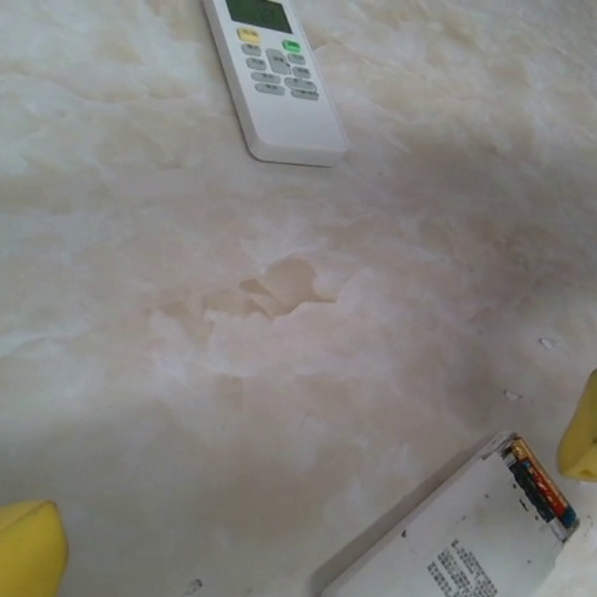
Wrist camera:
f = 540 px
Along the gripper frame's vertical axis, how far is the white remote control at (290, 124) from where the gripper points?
4.8 centimetres up.
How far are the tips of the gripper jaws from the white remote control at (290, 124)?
22.9 centimetres.
